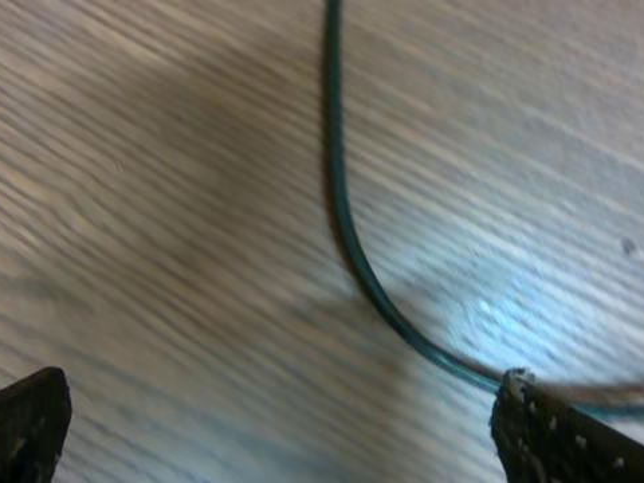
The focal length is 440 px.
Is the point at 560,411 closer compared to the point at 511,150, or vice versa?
the point at 560,411

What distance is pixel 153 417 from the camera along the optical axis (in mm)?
134

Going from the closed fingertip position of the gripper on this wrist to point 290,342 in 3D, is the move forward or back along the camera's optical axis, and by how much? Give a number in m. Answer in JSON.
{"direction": "forward", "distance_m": 0.041}

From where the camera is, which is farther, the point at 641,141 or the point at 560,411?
the point at 641,141

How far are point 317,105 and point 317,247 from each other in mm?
45

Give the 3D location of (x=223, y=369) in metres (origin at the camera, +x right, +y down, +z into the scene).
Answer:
(-0.031, 0.040, 0.135)

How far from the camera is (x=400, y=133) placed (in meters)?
0.138

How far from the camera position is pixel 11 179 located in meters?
0.137

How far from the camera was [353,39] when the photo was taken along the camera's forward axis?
139mm

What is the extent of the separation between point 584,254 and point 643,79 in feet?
0.185

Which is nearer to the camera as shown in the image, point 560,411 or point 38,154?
point 560,411

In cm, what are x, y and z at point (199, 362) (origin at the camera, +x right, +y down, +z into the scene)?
(-3.9, 3.8, 13.5)

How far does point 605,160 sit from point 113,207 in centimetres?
15.4

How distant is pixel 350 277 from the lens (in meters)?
0.136

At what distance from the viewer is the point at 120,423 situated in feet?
0.440

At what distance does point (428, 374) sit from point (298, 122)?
0.088 metres

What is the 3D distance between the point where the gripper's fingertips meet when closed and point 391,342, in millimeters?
51

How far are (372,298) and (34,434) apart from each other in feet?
0.302

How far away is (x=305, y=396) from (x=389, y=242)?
0.054 meters

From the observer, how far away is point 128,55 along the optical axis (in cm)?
13.9

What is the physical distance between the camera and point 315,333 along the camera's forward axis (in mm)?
136

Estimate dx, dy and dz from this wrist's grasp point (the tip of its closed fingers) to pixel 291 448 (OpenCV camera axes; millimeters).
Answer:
(-1, 30, 39)

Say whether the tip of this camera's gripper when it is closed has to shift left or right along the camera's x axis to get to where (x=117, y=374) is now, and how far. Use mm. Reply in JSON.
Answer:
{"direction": "left", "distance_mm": 57}

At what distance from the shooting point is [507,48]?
0.459 feet

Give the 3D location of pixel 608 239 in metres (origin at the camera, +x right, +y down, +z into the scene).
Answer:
(0.086, -0.001, 0.137)
